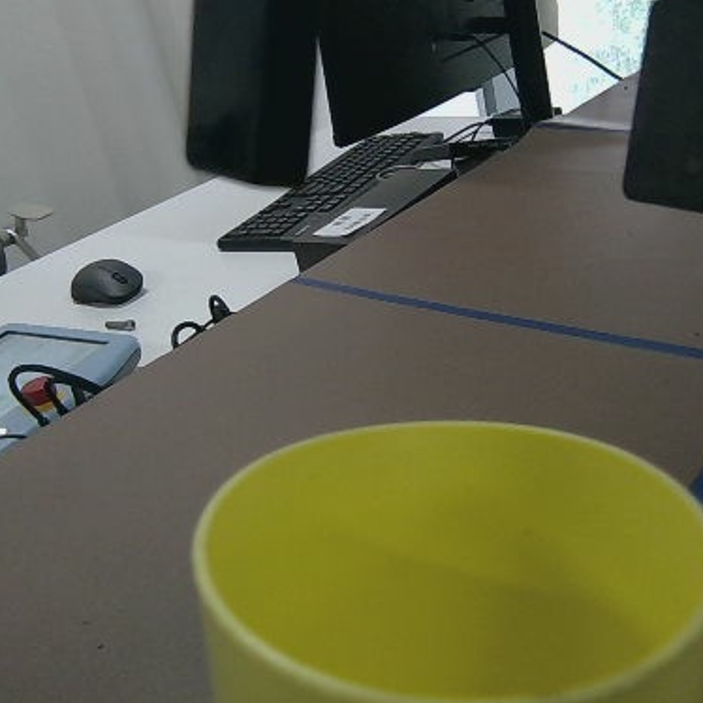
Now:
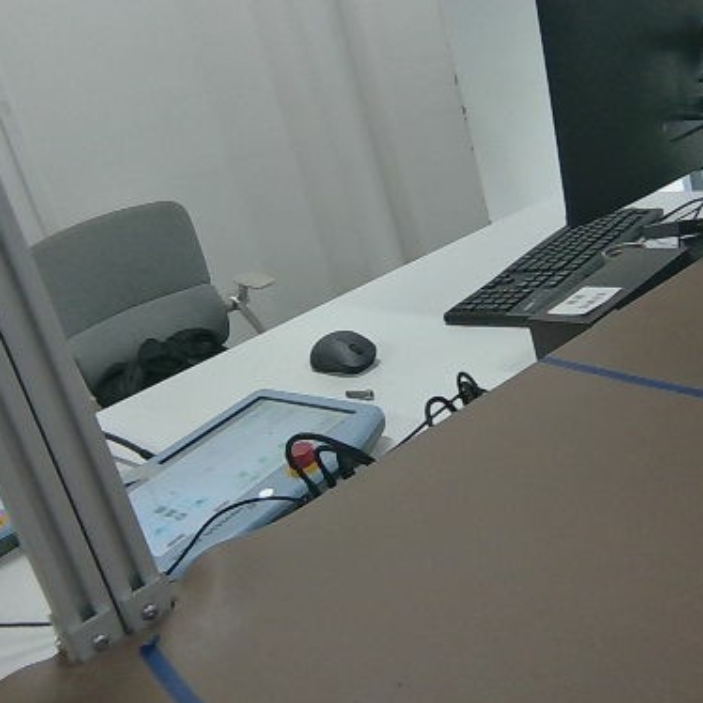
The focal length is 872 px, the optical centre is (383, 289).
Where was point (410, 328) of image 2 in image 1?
[183, 255]
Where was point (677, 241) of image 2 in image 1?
[450, 163]
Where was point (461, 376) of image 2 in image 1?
[213, 300]
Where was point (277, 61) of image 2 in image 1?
out of view
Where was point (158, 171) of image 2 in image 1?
out of view
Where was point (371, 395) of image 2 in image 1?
[132, 326]
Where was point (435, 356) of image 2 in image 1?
[202, 283]
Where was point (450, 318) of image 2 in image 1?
[223, 244]
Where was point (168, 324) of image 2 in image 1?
out of view
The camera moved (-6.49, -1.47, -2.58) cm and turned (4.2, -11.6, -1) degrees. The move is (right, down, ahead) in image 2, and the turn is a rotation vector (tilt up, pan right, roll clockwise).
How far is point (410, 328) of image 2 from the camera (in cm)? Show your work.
Match in image 1: (183, 255)
Lens distortion: small
Without the rotation = (183, 255) rotated by (-4.2, 11.6, 1) degrees = (363, 317)
Shift in x = 363 - 410 = -47 px
Pixels from centre = 363 - 383 = -20 px
Depth = (focal length × move right - pixels from centre × move ahead) / shift = (872 × (-6.49) - (-20) × (-2.58)) / (-47) = (-5659.28 - 51.6) / (-47) = -5710.88 / (-47) = 121.5 cm
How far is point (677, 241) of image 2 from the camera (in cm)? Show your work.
Match in image 1: (450, 163)
Lens distortion: small
Without the rotation = (450, 163) rotated by (-4.2, 11.6, 1) degrees = (633, 227)
Shift in x = 633 - 677 = -44 px
Pixels from centre = 633 - 383 = 250 px
Depth = (focal length × move right - pixels from centre × move ahead) / shift = (872 × (-6.49) - 250 × (-2.58)) / (-44) = (-5659.28 - (-645)) / (-44) = -5014.28 / (-44) = 114.0 cm
